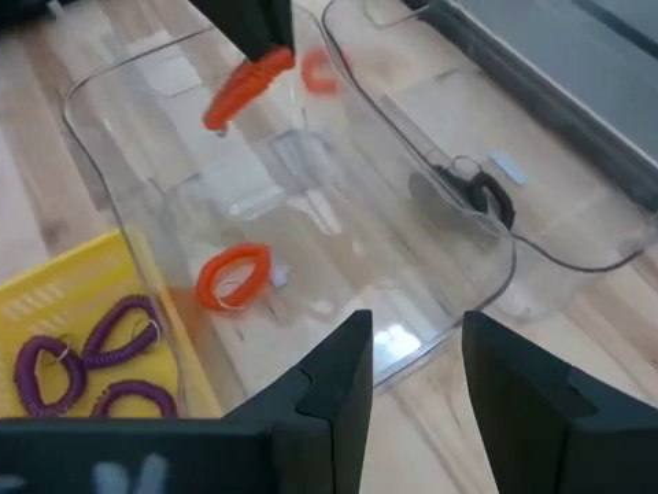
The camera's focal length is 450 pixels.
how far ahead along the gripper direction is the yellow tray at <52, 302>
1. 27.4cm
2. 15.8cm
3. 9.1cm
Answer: 2
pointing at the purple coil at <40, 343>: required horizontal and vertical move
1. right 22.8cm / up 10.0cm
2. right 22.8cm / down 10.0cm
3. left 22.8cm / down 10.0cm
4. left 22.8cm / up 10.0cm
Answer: 3
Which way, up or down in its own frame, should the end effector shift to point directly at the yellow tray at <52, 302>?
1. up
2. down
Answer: 2
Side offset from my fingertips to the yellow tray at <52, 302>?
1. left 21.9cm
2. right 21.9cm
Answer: 1
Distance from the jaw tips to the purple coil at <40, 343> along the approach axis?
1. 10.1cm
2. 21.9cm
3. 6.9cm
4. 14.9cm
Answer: 4
